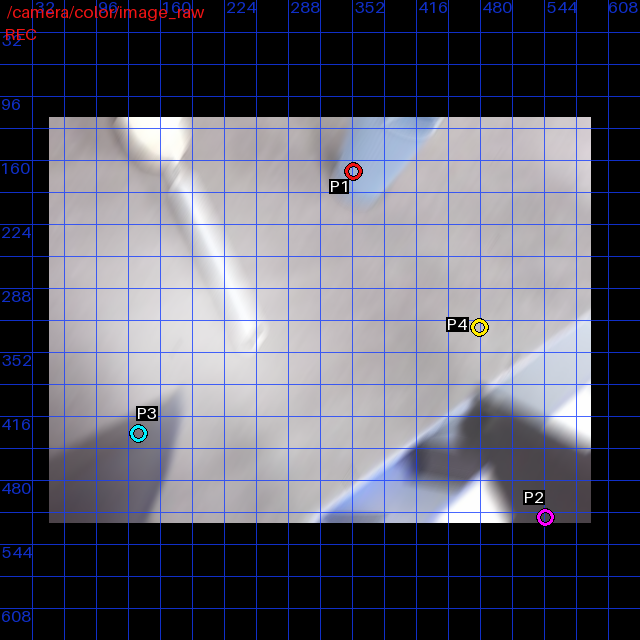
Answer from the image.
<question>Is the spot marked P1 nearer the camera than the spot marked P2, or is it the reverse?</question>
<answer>the spot marked P2</answer>
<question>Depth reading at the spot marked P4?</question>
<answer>approx. 45.7 cm</answer>
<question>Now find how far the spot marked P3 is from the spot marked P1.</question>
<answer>approx. 40.5 cm</answer>
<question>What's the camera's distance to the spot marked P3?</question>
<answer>approx. 10.7 cm</answer>
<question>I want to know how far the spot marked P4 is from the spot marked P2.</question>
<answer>approx. 37.8 cm</answer>
